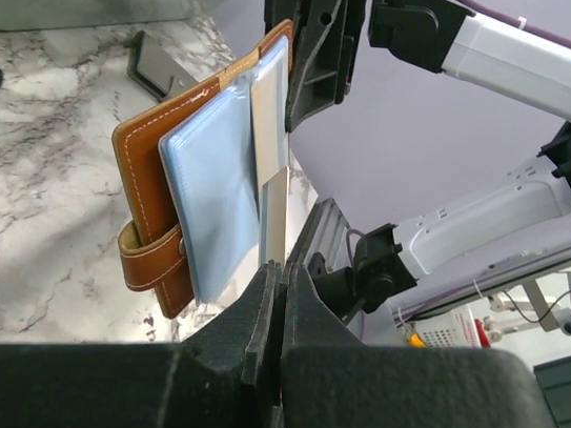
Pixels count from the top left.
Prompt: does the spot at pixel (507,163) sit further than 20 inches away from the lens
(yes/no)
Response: Yes.

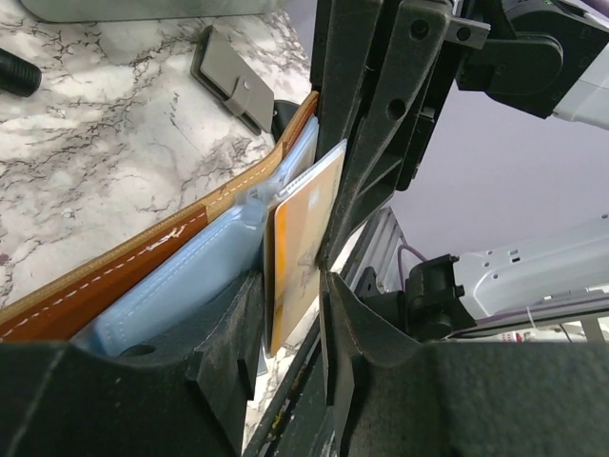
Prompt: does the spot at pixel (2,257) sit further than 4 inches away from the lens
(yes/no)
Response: Yes.

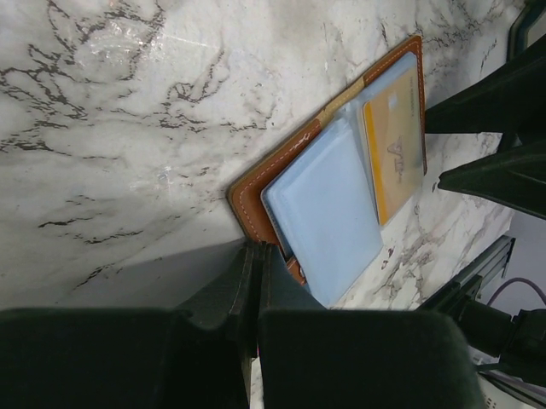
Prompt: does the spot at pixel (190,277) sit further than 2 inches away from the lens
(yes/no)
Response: Yes.

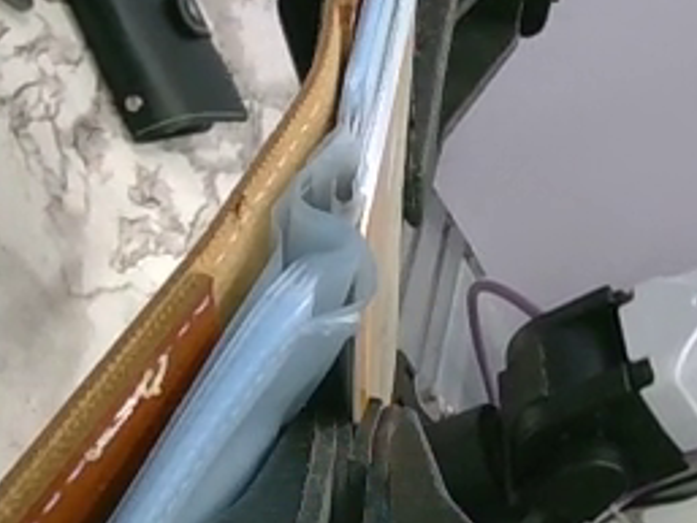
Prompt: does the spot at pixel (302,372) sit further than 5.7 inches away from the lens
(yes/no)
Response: No.

